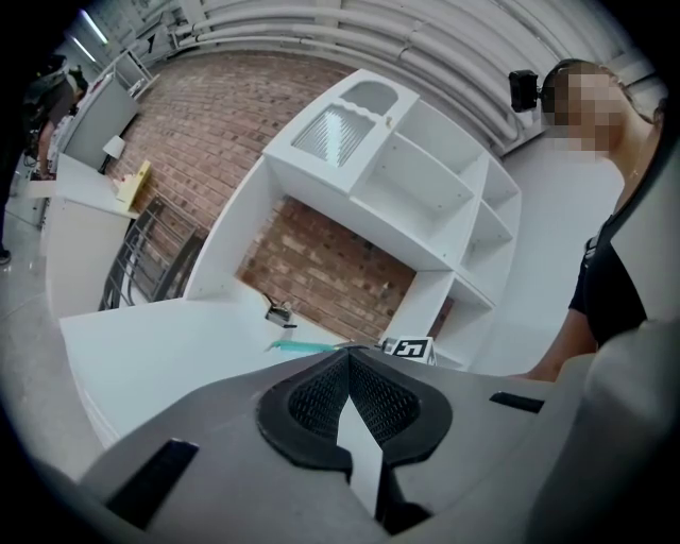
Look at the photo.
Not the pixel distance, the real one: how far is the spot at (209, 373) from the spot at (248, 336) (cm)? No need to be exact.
20 cm.
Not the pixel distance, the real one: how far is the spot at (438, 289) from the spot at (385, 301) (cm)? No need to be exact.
31 cm.
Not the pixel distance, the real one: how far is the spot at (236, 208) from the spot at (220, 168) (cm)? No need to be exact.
56 cm.
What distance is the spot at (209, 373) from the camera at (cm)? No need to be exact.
23 cm.
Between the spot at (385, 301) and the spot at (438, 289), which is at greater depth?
The spot at (385, 301).
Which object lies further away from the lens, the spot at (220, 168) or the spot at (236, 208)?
The spot at (220, 168).
